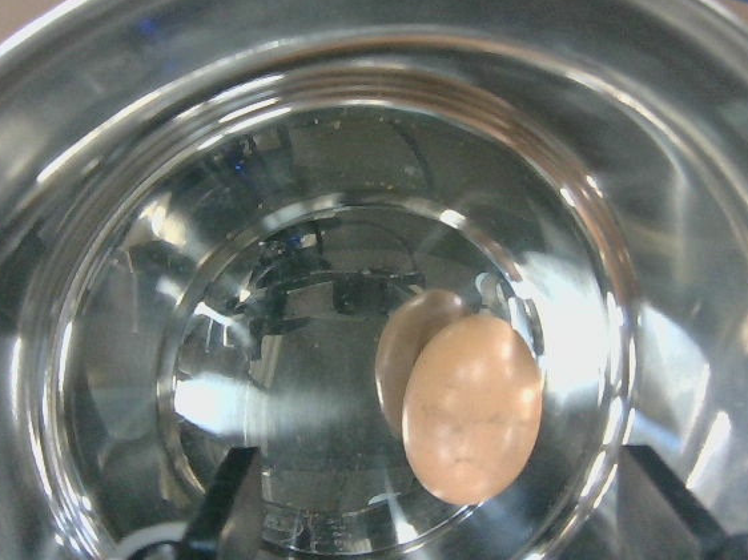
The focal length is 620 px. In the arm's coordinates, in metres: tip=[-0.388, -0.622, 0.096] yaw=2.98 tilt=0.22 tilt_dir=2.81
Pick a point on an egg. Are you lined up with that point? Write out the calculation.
Egg: pixel (471, 403)
Spot straight below the gripper: (403, 409)
Gap right in the picture ~ 0.019 m
Gap up in the picture ~ 0.004 m
Picture right, in the arm's axes = (cos(yaw), sin(yaw)) = (cos(2.98), sin(2.98)) = (-0.987, 0.161)
Picture up, in the arm's axes = (-sin(yaw), cos(yaw)) = (-0.161, -0.987)
Move = gap right * picture right + gap up * picture up = 0.019 * (-0.987, 0.161) + 0.004 * (-0.161, -0.987) = (-0.019, -0.001) m
Target = tip + move = (-0.388, -0.622) + (-0.019, -0.001) = (-0.407, -0.623) m
Length of the move = sqrt((-0.019)**2 + (-0.001)**2) = 0.019 m
Lined up (within 0.02 m)? 0.019 < 0.02, so yes
